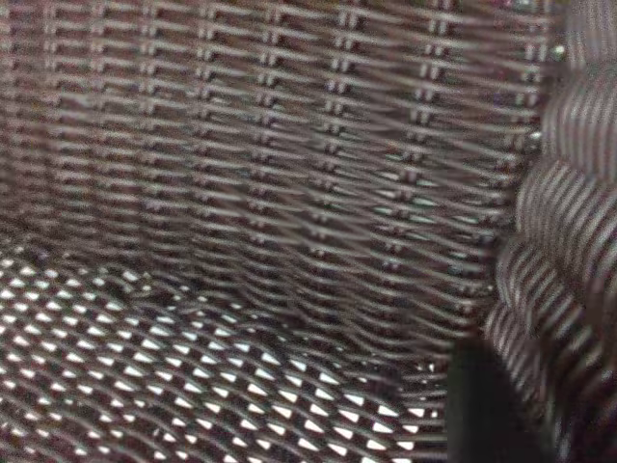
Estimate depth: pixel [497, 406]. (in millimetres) 97 millimetres.
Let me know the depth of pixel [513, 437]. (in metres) 0.089 metres.
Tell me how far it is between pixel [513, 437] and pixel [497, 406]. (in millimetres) 9 millimetres.
